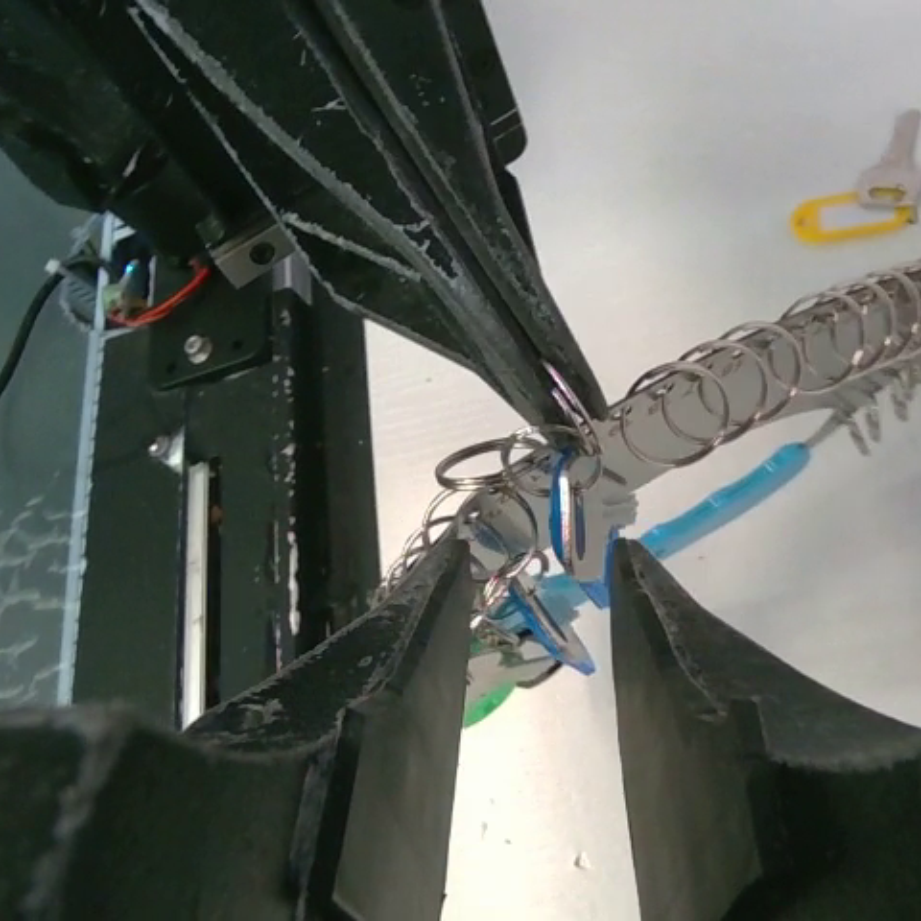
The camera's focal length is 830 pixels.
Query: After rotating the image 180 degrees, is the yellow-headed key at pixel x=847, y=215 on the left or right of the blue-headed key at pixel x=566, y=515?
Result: Left.
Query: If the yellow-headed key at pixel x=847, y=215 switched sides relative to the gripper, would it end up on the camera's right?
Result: No.
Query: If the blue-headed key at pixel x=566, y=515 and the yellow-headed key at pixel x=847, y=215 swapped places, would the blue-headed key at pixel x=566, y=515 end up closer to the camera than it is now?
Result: No.
